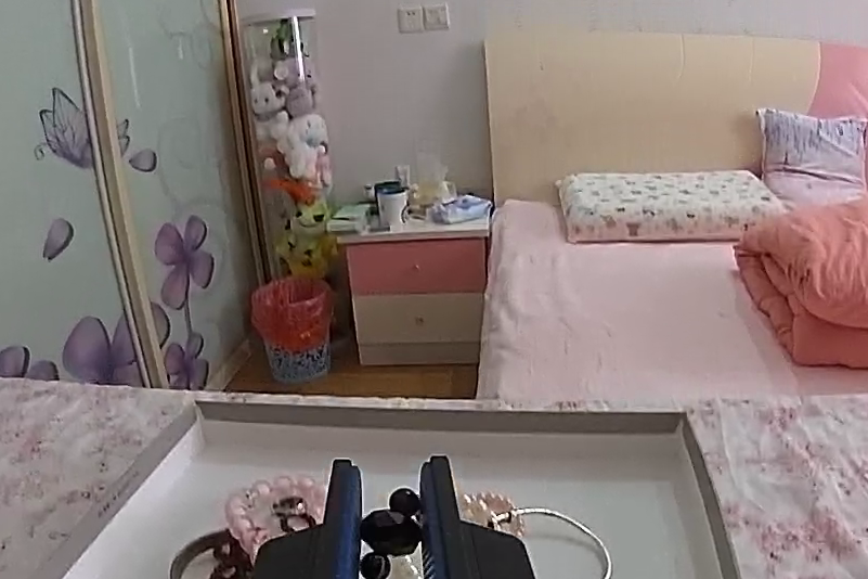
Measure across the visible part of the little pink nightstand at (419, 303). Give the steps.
Actual size ~ 46.4 cm
Edge pixels: (414, 221), (423, 363)
Size in pixels = sqrt((423 - 414)**2 + (363 - 221)**2) = 142 px
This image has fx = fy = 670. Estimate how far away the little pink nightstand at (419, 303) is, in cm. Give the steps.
Depth = focal length * actual size / size in pixels = 670 * 46.4 / 142 = 218.9 cm
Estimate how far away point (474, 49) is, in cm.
215.1
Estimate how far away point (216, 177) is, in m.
2.174
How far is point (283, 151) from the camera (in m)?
2.172
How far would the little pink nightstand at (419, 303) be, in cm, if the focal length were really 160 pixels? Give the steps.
Depth = focal length * actual size / size in pixels = 160 * 46.4 / 142 = 52.3 cm
